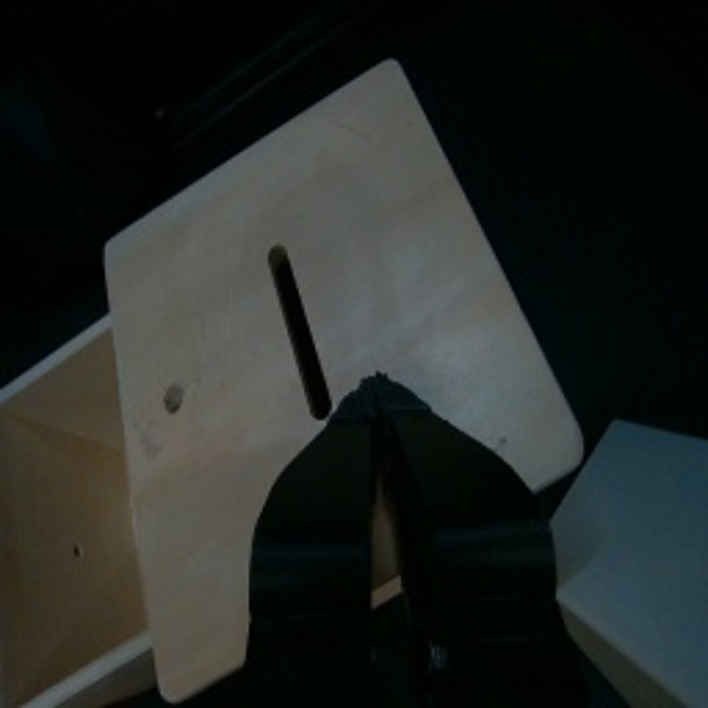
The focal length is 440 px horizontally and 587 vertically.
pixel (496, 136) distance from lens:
30.5 cm
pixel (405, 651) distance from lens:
21.8 cm
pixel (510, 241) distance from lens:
27.8 cm
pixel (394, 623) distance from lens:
22.3 cm
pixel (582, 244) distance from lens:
26.7 cm
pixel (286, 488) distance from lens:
8.4 cm
